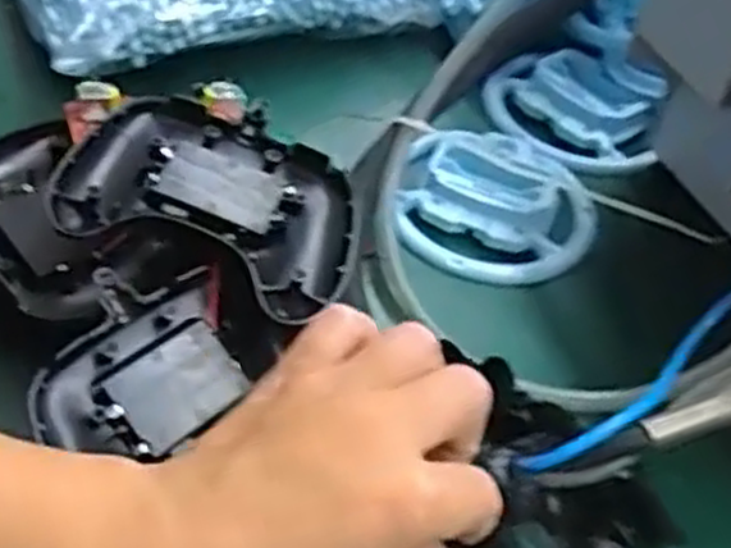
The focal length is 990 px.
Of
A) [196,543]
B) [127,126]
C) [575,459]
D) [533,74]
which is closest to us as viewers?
[196,543]

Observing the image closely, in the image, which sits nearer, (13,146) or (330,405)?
(330,405)

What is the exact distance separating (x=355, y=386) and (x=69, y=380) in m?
0.119

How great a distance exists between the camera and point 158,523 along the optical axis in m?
0.277

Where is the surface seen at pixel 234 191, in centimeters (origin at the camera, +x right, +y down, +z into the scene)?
(-5.6, -3.5, 41.8)

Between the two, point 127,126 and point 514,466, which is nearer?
point 514,466

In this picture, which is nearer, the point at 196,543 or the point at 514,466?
the point at 196,543

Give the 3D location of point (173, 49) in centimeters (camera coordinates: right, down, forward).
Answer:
(-10.5, -12.3, 52.4)

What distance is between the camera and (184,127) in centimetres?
43.2

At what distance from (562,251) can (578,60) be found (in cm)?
15.0

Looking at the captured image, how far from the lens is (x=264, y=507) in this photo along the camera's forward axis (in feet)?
0.924

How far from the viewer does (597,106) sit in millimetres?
545

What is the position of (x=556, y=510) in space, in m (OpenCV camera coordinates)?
(0.067, 0.086, 0.386)

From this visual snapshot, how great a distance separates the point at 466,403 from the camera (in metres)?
0.319

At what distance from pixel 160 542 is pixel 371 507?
59 mm

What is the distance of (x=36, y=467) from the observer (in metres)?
0.279

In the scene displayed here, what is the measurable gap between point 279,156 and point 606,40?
23.6 centimetres

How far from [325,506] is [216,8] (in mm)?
320

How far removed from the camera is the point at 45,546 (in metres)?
0.266

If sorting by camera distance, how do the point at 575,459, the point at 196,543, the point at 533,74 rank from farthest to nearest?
the point at 533,74, the point at 575,459, the point at 196,543

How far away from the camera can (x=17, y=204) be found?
1.388 feet

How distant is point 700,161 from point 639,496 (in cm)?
20.3

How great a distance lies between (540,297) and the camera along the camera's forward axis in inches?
18.76
